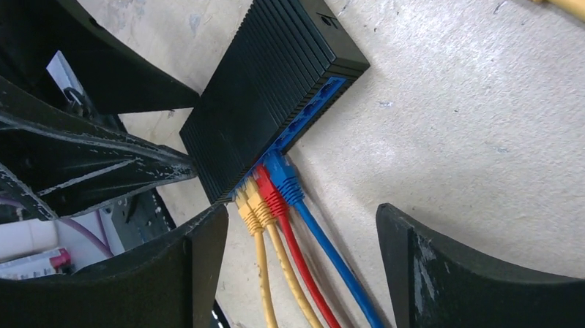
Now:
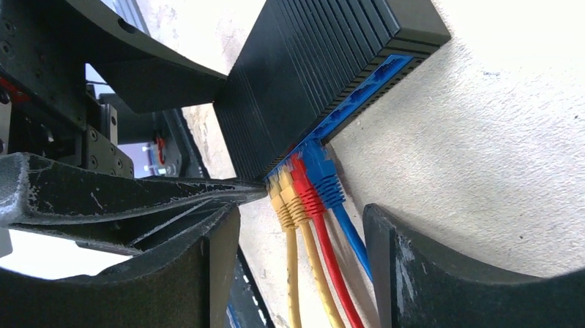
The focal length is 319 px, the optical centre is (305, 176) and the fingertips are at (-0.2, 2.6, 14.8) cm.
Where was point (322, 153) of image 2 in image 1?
[283, 160]
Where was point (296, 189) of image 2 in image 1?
[262, 194]
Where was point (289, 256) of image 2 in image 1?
[260, 256]
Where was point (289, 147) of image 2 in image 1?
[254, 158]
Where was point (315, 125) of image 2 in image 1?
[277, 136]
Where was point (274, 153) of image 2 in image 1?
[240, 166]
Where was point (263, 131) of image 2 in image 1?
[232, 144]
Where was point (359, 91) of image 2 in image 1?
[310, 106]
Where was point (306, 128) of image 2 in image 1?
[269, 139]
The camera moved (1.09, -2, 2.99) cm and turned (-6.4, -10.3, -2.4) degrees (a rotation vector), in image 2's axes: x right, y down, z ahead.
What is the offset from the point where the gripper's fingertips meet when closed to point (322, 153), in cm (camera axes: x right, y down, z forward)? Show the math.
Same point in image 1: (283, 160)
Lens distortion: small
With the camera's turn undone = (283, 160) rotated by (6.4, 10.3, 2.4) degrees = (342, 124)
Shift in y = 124 - 153 = -29 px
Pixels from centre = 124 - 176 = -52 px
Depth = (focal length · move down - pixels from centre · move ahead) / shift = (319 · (-2) - (-52) · 2.99) / (-29) = (-638 - (-155.48)) / (-29) = -482.52 / (-29) = 16.6 cm
Right of the camera = (x - centre x) · depth / focal length = (322 - 305) · 16.6 / 319 = 0.9 cm
Down from the camera = (y - centre y) · depth / focal length = (153 - 176) · 16.6 / 319 = -1.2 cm
From the fingertips = (right, down, depth) - fingertips = (0.9, -1.2, 16.6) - (-0.2, 2.6, 14.8) = (1.1, -3.8, 1.8) cm
Is that point where the fingertips would close? no
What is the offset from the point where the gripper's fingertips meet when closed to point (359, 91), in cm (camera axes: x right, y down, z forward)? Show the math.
Same point in image 1: (310, 106)
Lens distortion: small
With the camera's turn undone = (310, 106) rotated by (6.4, 10.3, 2.4) degrees = (373, 67)
Shift in y = 67 - 91 = -24 px
Pixels from centre = 67 - 176 = -109 px
Depth = (focal length · move down - pixels from centre · move ahead) / shift = (319 · (-2) - (-109) · 2.99) / (-24) = (-638 - (-325.91)) / (-24) = -312.09 / (-24) = 13.0 cm
Right of the camera = (x - centre x) · depth / focal length = (359 - 305) · 13.0 / 319 = 2.2 cm
Down from the camera = (y - centre y) · depth / focal length = (91 - 176) · 13.0 / 319 = -3.5 cm
From the fingertips = (right, down, depth) - fingertips = (2.2, -3.5, 13.0) - (-0.2, 2.6, 14.8) = (2.4, -6.1, -1.8) cm
Is that point where the fingertips would close? no
